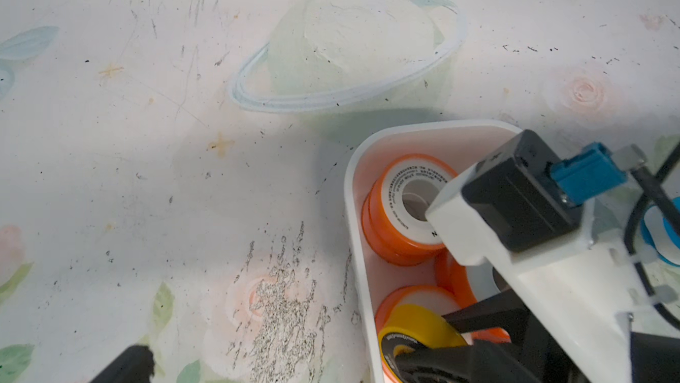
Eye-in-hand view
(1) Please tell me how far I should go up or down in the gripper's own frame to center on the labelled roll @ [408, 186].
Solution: down: 0.055 m
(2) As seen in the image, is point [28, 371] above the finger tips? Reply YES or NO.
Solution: NO
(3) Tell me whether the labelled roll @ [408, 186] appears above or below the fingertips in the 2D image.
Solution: above
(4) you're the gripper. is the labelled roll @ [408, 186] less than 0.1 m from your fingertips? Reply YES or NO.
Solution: NO
